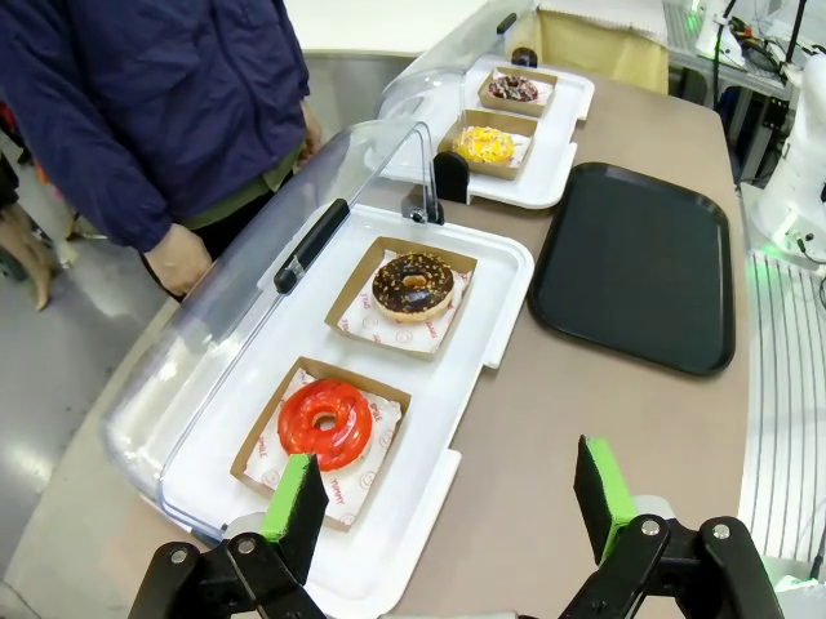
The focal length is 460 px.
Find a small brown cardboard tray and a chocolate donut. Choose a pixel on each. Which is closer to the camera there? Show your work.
Small brown cardboard tray: pixel (520, 125), depth ≈ 73.0 cm
Chocolate donut: pixel (414, 284), depth ≈ 53.2 cm
Comparison: 53.2 < 73.0
Closer to the camera: chocolate donut
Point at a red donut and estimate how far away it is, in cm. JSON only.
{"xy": [323, 400], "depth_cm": 44.1}
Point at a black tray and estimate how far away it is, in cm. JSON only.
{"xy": [633, 277], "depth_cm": 55.1}
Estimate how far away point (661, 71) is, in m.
1.151
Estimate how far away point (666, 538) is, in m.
0.084
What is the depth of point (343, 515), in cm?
40.8
